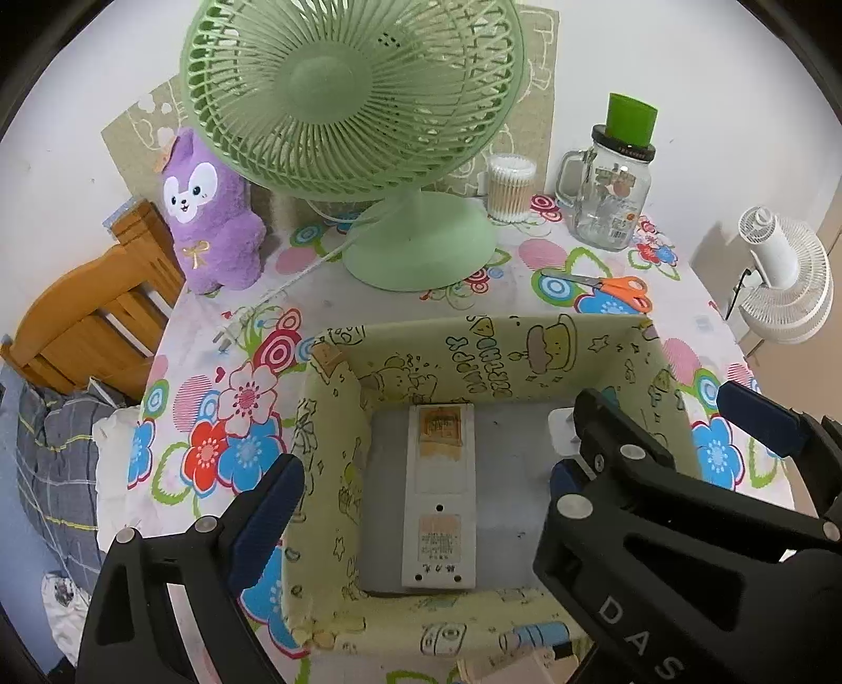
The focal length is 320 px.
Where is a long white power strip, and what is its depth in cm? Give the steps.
Pixel: (440, 504)
Edges: (405, 495), (476, 496)
Apparent size = √((476 − 405)² + (496 − 495)²) = 71 px
True size ≈ 4.3 cm
Depth = focal length × true size ÷ apparent size = 320 × 4.3 ÷ 71 = 19.4 cm
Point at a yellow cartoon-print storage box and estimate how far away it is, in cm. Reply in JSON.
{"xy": [474, 359], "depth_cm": 18.2}
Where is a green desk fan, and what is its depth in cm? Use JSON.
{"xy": [329, 100], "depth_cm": 12.1}
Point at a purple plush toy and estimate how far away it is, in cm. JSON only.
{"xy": [217, 233], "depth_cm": 28.6}
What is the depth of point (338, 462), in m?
0.17
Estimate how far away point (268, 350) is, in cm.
29.4
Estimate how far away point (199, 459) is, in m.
0.24
